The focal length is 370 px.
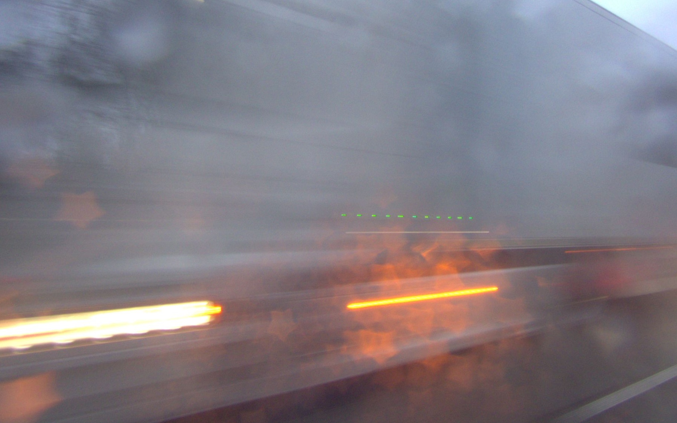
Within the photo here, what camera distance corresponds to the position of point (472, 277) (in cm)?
383

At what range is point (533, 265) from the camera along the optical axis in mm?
4216

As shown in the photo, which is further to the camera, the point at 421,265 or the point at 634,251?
the point at 634,251

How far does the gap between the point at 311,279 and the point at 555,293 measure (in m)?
3.20

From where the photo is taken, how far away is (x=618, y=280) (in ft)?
16.2

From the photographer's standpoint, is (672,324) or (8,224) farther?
(8,224)

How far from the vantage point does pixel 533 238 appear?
13.4 ft

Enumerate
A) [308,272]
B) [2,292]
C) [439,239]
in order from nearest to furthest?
[308,272]
[439,239]
[2,292]

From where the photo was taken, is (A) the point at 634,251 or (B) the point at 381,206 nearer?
(B) the point at 381,206

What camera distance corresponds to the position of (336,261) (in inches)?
115

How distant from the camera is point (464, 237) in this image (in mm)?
3608

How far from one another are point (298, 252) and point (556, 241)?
10.5 ft

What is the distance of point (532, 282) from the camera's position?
415 centimetres

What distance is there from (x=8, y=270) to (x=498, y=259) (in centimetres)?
863

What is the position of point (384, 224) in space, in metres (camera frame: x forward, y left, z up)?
(3.14, -0.39, -0.11)

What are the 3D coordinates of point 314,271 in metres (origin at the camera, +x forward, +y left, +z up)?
(2.81, 0.18, -0.44)

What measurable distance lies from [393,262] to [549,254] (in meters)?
2.32

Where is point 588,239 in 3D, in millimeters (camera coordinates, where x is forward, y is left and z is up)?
(4644, -3144, -342)

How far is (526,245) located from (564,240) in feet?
2.34

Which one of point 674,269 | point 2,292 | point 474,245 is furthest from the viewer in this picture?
point 2,292

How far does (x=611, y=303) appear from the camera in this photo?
16.7 feet

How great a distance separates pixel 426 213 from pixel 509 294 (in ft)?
4.59

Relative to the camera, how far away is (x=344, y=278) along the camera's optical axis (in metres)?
2.91
